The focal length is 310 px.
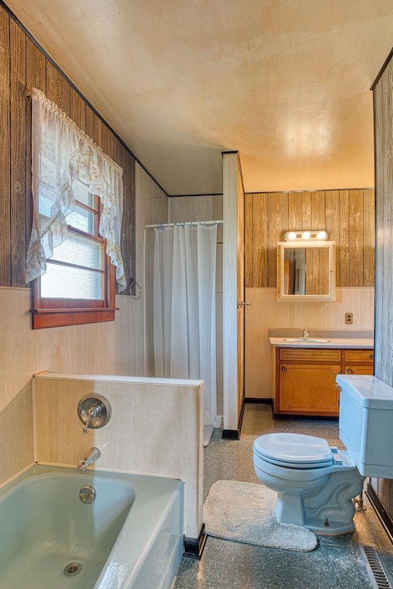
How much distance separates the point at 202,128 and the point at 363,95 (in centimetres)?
108

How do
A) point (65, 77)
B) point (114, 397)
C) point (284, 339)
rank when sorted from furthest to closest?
point (284, 339)
point (65, 77)
point (114, 397)

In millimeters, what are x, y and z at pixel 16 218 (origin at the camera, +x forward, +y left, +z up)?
(1475, 815, 339)

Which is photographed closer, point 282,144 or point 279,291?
point 282,144

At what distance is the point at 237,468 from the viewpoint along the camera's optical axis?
223cm

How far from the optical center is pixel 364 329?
139 inches

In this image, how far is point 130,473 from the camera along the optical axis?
4.81 ft

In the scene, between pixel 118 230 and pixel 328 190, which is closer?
pixel 118 230

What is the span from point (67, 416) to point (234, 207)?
2065mm

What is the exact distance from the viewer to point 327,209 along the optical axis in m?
3.68

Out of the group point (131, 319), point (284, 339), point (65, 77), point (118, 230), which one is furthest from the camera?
point (284, 339)

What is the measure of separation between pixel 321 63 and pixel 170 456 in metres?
2.18

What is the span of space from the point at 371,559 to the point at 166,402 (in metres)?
1.21

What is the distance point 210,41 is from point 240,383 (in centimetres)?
263

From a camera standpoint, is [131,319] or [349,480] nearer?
[349,480]

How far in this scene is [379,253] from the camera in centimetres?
179

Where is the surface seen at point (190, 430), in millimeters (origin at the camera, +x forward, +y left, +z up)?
(1410, 29, -628)

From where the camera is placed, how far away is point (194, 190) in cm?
368

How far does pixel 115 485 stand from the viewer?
1404mm

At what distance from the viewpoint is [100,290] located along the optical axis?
88.8 inches

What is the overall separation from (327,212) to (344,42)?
224 cm

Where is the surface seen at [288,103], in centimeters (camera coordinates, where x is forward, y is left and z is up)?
(208, -60, 123)

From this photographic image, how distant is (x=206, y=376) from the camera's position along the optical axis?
2.88 m
